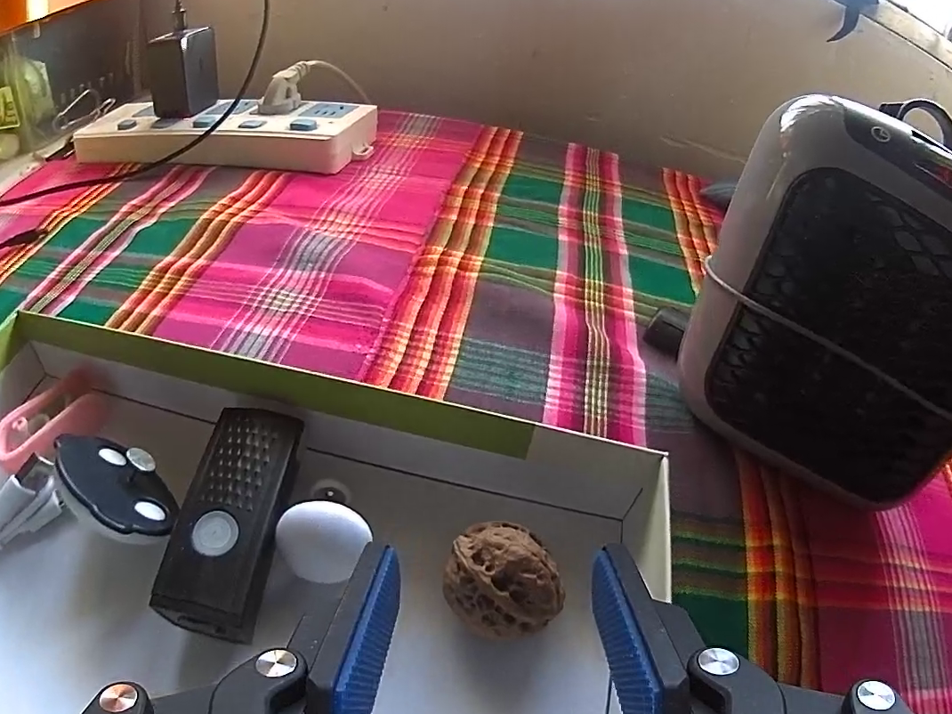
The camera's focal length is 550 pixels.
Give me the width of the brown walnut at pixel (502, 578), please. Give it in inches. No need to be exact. 1 inch.
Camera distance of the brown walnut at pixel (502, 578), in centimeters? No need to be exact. 12 centimeters.
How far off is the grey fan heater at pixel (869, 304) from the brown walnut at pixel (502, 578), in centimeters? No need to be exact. 13 centimeters.
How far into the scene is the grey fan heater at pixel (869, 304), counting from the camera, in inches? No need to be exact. 5 inches.
